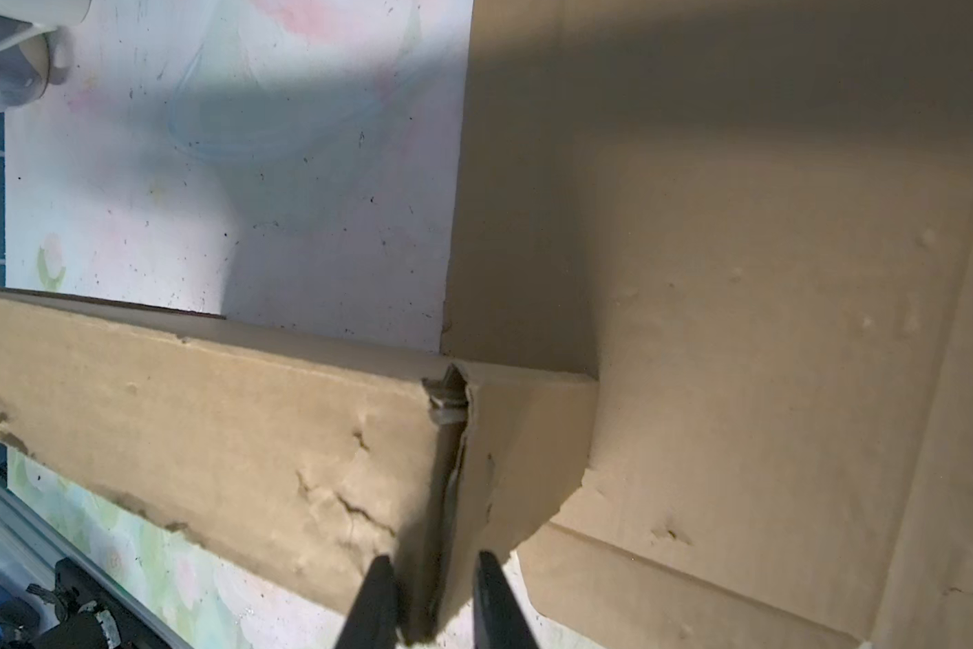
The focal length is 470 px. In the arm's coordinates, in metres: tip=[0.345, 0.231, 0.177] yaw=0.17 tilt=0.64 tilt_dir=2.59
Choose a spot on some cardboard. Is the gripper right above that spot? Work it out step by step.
Cardboard: pixel (316, 454)
Spot straight below the gripper: (425, 578)
Gap right in the picture ≈ -0.025 m
Gap up in the picture ≈ 0.021 m
Picture right, in the arm's axes = (cos(yaw), sin(yaw)) = (cos(0.17), sin(0.17)) = (0.986, 0.169)
Picture up, in the arm's axes = (-sin(yaw), cos(yaw)) = (-0.169, 0.986)
Move = gap right · picture right + gap up · picture up = -0.025 · (0.986, 0.169) + 0.021 · (-0.169, 0.986) = (-0.028, 0.016) m
Target = tip + move = (0.345, 0.231) + (-0.028, 0.016) = (0.317, 0.247) m
Distance to move = √((-0.028)² + 0.016²) = 0.032 m
Lined up (within 0.02 m)? 0.032 ≥ 0.02, so no
